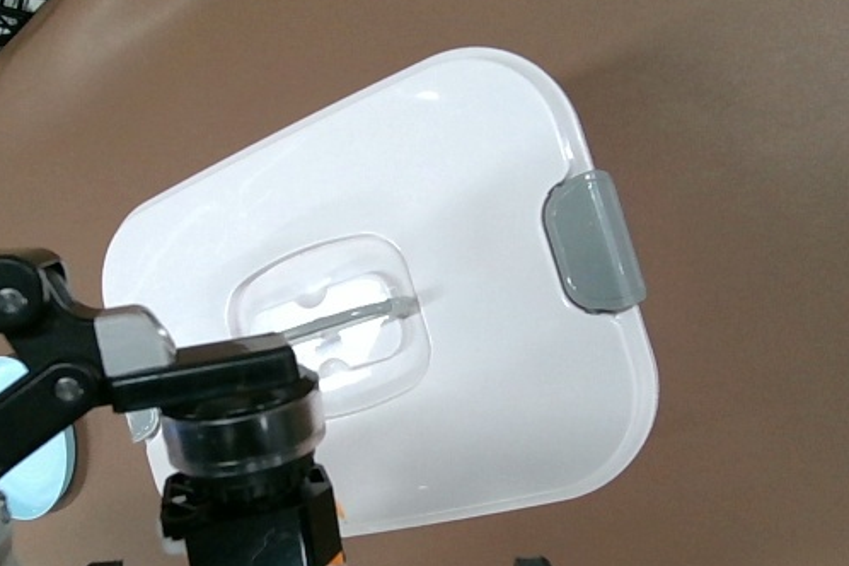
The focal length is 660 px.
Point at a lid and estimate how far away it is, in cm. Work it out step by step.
Location: (384, 234)
Edge pixels: (298, 122), (493, 511)
Size in pixels = sqrt((493 - 298)^2 + (511 - 122)^2) = 435 px
Actual size: about 23.7 cm
Distance = focal length * actual size / size in pixels = 660 * 23.7 / 435 = 36.0 cm
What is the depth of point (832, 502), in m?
0.408
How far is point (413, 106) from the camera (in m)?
0.339
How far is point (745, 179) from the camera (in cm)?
41.2
